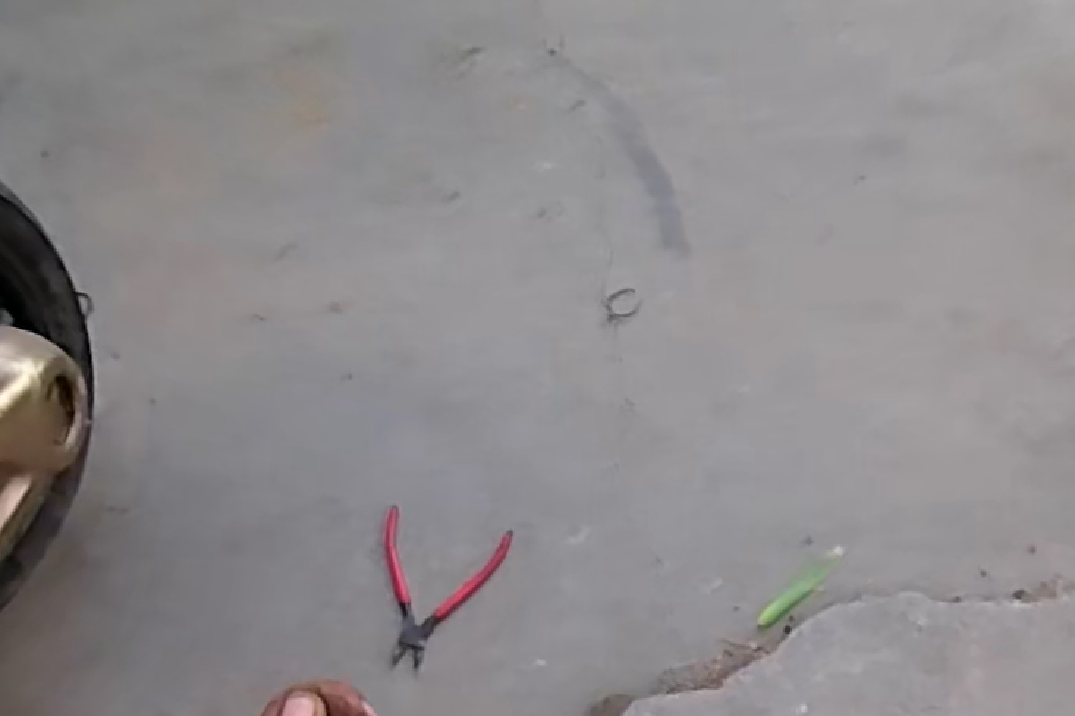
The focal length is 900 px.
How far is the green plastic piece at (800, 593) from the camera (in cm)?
79.7
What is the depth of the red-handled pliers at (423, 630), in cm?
79.8
